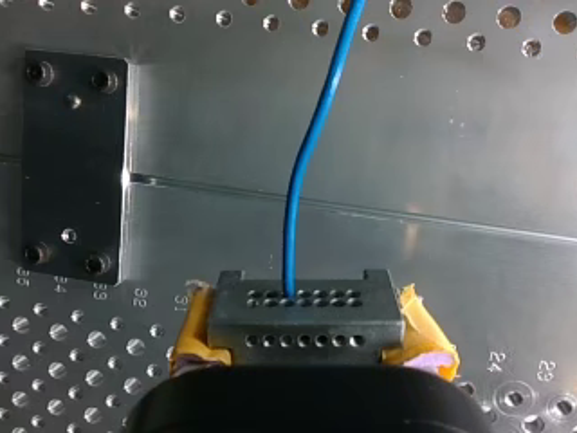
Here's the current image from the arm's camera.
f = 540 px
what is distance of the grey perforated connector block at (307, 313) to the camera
around 11.5 cm

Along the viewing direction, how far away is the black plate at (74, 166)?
around 24.4 cm

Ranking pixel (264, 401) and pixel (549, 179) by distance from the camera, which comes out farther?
pixel (549, 179)

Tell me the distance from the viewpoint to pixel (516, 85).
around 20.8 cm

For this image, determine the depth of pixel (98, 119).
around 23.8 cm

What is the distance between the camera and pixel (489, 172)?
around 21.5 cm

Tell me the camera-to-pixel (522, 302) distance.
around 22.1 cm

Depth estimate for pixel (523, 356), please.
around 22.4 cm

